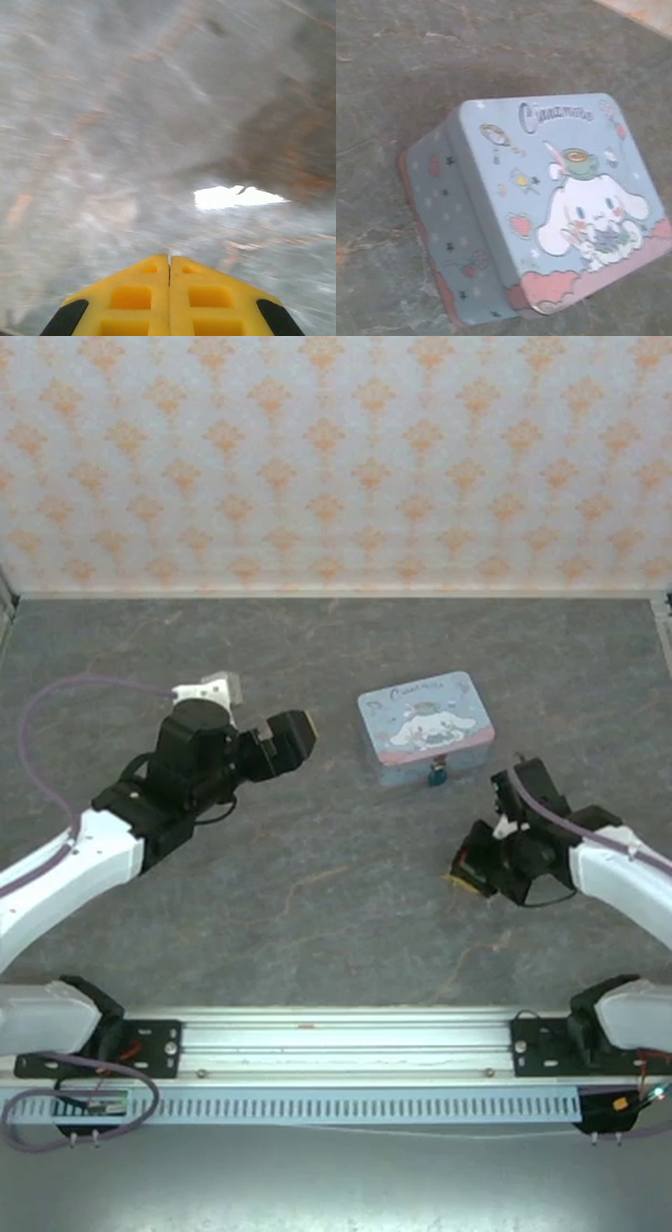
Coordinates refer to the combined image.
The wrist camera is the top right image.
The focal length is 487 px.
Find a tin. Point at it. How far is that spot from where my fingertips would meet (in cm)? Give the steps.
Where the fingertips would meet: pixel (440, 335), depth ≈ 9.4 cm
Tin: pixel (540, 210), depth ≈ 28.5 cm
Ahead = object depth - fingertip depth = 28.5 - 9.4 = 19.1 cm
Right of the fingertips ≈ 6.1 cm
Down from the fingertips ≈ -0.2 cm
Total distance = sqrt(ahead^2 + right^2 + down^2) = sqrt(19.1^2 + 6.1^2 + (-0.2)^2) = 20.1 cm
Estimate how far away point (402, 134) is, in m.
0.348
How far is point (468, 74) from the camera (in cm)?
41.7
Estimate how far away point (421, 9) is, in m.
0.415
